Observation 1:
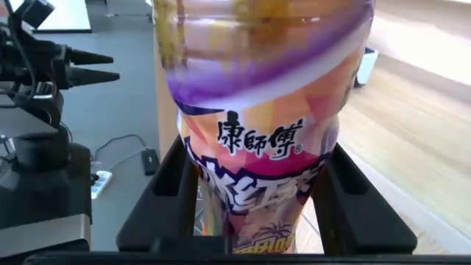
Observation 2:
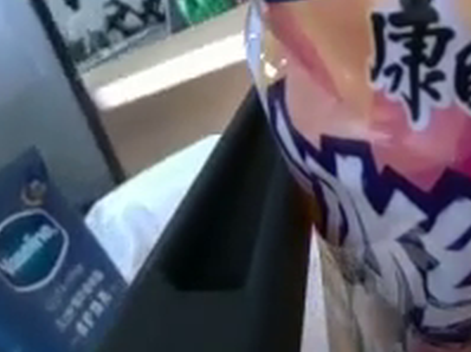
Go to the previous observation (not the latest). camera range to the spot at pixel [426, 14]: 0.576 metres
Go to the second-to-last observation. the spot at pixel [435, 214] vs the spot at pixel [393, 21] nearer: the spot at pixel [435, 214]
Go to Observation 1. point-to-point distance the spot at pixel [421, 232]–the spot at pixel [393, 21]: 0.629 metres
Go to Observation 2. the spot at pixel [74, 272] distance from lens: 0.403 metres
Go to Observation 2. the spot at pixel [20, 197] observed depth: 0.392 metres
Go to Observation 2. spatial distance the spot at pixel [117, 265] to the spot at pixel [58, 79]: 0.242 metres
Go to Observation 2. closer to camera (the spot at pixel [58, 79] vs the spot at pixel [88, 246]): the spot at pixel [88, 246]
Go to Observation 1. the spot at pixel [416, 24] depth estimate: 0.598 metres
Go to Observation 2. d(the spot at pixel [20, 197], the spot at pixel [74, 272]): 0.044 metres
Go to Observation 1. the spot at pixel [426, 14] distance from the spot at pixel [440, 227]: 0.576 metres
